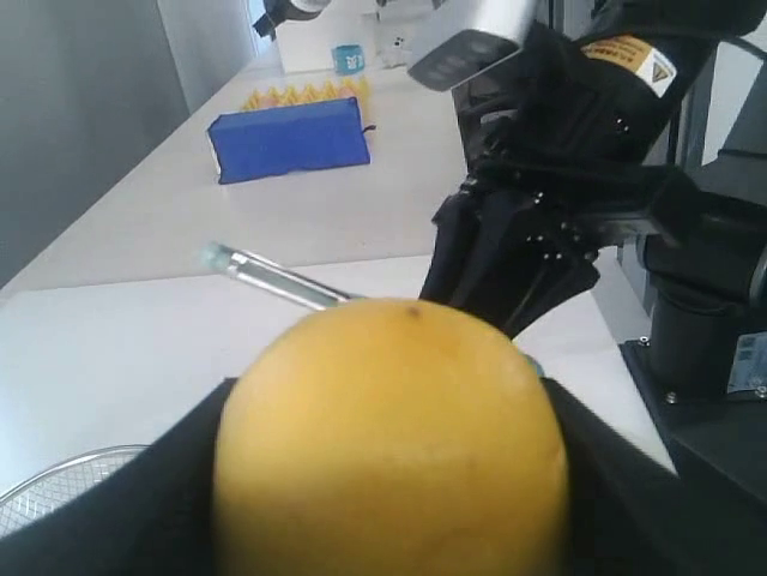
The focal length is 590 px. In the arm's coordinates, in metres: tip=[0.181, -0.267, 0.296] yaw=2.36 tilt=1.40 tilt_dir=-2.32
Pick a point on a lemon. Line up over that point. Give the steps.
Lemon: at (390, 445)
Where the gripper would land: below the picture
Gap right in the picture ≈ 0.005 m
Gap up in the picture ≈ -0.032 m, ignoring height (the point only appears above the landing spot because of the viewpoint)
Picture right, in the arm's axes = (cos(yaw), sin(yaw)) = (cos(2.36), sin(2.36)) = (-0.710, 0.704)
Picture up, in the arm's axes = (-sin(yaw), cos(yaw)) = (-0.704, -0.710)
Move = gap right * picture right + gap up * picture up = 0.005 * (-0.710, 0.704) + (-0.032) * (-0.704, -0.710) = (0.019, 0.026) m
Goal = tip + move = (0.181, -0.267) + (0.019, 0.026) = (0.200, -0.241) m
Distance to move = sqrt(0.019^2 + 0.026^2) = 0.032 m
Already lined up (within 0.02 m)? 0.032 >= 0.02, so no
